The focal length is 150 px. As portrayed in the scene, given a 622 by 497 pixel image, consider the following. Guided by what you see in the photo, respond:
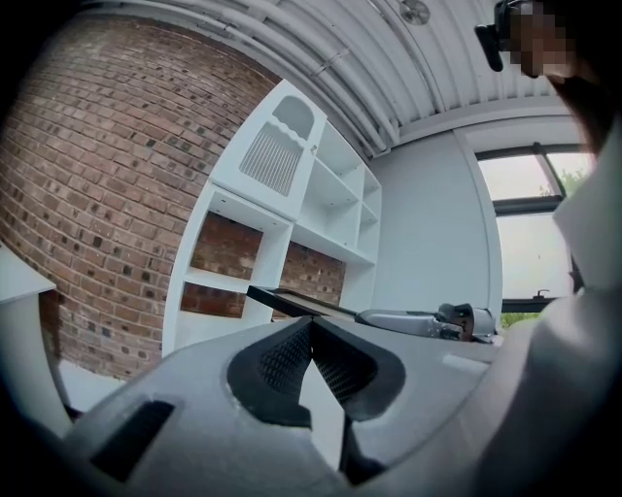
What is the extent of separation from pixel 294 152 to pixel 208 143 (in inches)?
18.21

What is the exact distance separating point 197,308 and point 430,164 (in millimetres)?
2101

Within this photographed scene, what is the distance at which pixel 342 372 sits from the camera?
70 millimetres

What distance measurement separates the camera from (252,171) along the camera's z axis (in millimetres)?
396

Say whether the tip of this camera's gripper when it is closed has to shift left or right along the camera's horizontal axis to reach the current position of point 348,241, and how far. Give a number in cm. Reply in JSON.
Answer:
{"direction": "right", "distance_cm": 19.6}

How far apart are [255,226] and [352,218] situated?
1.748 ft

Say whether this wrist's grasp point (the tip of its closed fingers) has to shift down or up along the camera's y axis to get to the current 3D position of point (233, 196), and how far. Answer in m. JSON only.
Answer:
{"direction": "up", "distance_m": 0.194}

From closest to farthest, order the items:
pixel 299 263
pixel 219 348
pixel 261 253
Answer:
pixel 219 348 → pixel 261 253 → pixel 299 263

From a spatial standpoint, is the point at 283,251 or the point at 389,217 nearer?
the point at 283,251

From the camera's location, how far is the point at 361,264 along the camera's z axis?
1.017 m

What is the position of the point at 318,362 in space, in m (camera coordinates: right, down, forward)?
(0.005, 0.088, 0.093)

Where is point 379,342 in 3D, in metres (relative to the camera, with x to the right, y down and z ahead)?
(0.037, 0.052, 0.067)

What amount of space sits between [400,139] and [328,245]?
5.302 ft

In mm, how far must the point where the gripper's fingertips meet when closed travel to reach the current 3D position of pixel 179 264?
363

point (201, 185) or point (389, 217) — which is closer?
point (201, 185)

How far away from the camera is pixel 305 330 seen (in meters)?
0.092

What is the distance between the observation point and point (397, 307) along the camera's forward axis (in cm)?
102.9

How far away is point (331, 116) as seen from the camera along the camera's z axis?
1165mm

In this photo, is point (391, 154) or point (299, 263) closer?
point (299, 263)

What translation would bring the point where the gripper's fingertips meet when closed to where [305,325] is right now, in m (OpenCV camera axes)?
(-0.012, 0.000, -0.018)

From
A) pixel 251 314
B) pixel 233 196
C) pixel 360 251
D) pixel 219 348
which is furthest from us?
pixel 360 251

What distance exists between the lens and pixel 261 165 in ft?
1.372

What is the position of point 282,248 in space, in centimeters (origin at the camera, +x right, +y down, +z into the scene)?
(-9.8, 0.5, 48.5)

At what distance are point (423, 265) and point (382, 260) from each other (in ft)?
1.147

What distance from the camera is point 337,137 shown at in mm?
738

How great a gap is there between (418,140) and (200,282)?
2.224 meters

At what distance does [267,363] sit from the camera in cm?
5.8
